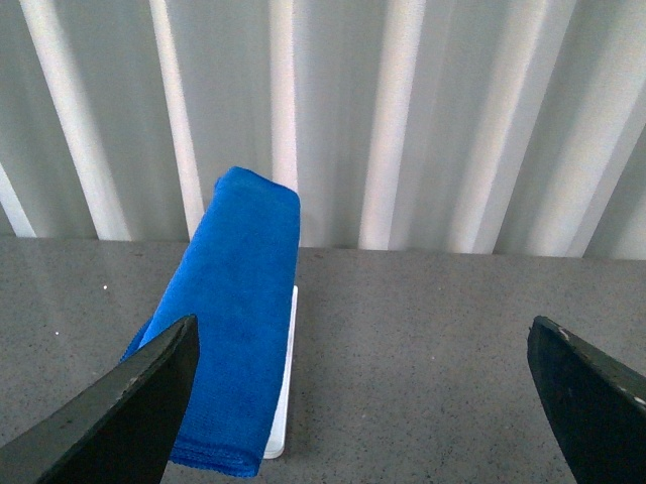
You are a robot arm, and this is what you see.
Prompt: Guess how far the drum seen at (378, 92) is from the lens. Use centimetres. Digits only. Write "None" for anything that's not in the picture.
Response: None

Prompt: Give a pixel on the towel, and its distance along the optical axis in centimetres. Write "None" for anything that's not in the picture.
Response: (233, 313), 31.1 cm

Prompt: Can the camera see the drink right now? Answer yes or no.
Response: no

Prompt: is the point at (175, 372) further away than 4 cm from cam
Answer yes or no.
Response: yes

Prompt: What distance is the desktop seen at (424, 352) from the camera at, in centimetres? Digits only. Write "None" for anything that's not in the picture.
Response: 48.7

